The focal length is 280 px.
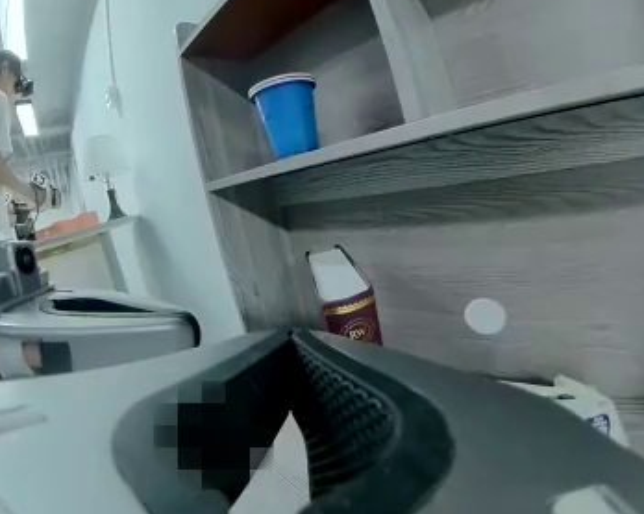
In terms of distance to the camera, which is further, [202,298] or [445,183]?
[202,298]

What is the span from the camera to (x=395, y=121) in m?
0.31

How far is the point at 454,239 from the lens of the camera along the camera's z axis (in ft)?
1.05

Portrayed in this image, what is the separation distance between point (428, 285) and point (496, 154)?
0.608 ft

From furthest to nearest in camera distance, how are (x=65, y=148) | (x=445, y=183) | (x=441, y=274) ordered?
(x=65, y=148) → (x=441, y=274) → (x=445, y=183)

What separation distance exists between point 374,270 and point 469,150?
8.32 inches

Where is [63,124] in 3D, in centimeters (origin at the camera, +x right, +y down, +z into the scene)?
(-321.2, -150.5, 238.2)

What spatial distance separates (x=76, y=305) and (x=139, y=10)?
113.5 cm

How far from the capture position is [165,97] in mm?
665

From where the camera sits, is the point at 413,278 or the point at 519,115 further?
the point at 413,278

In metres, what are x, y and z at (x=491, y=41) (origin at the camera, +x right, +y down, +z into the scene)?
(0.179, -0.207, 0.210)

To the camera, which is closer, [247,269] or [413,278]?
[413,278]

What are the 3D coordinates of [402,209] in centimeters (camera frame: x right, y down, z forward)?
(10.2, -5.7, 34.6)

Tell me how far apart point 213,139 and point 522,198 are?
413 millimetres

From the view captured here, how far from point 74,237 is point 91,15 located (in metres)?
1.79

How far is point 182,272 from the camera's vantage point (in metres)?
0.98

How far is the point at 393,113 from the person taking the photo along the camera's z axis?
0.30 meters

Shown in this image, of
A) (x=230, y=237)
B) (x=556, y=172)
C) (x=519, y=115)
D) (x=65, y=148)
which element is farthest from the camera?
(x=65, y=148)

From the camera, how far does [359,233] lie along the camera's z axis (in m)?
0.40

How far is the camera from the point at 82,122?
5.754 feet

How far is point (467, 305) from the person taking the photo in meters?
0.34

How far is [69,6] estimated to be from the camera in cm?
111.9

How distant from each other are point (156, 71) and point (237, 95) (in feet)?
1.82
